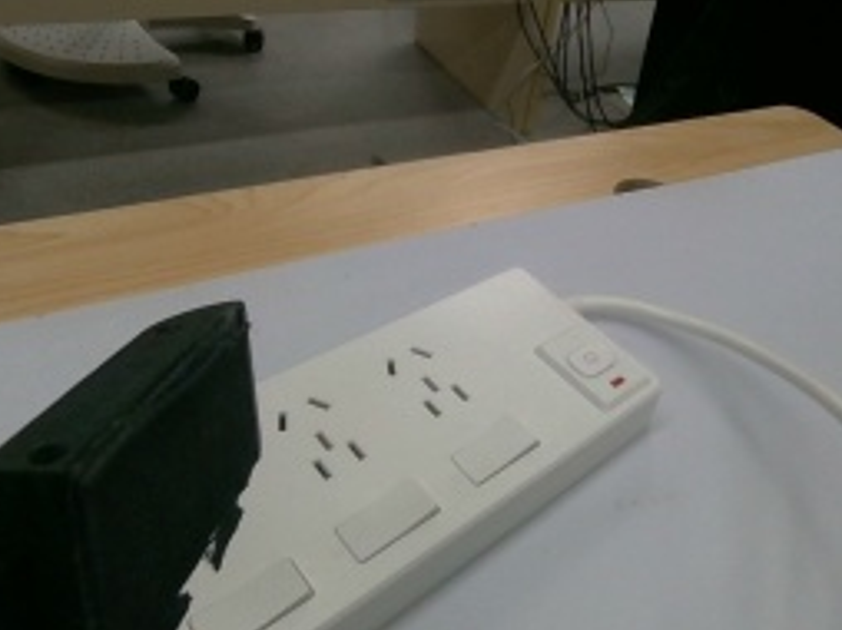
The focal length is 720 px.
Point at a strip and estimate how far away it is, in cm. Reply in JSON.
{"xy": [419, 452], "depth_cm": 23.6}
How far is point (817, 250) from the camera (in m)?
0.41
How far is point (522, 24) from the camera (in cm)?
159.4
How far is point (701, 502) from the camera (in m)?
0.27
